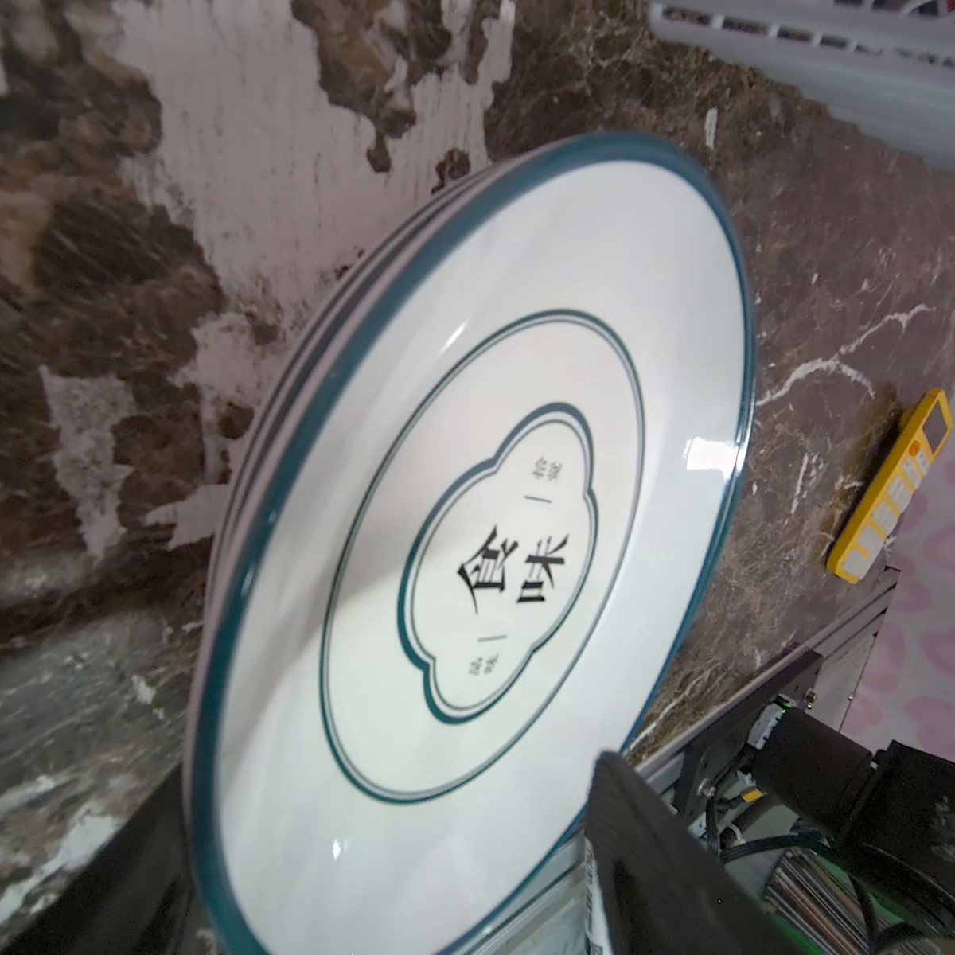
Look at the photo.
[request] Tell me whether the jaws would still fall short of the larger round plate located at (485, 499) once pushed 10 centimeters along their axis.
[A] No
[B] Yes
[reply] A
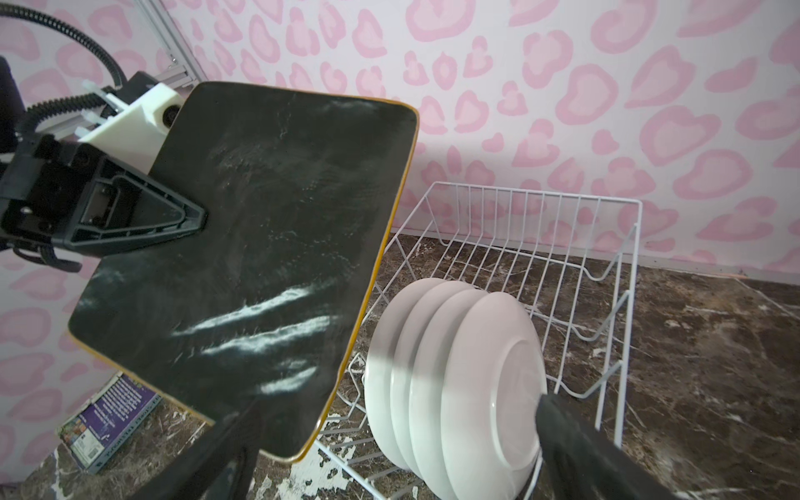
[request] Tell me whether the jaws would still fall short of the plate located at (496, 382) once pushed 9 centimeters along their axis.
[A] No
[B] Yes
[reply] B
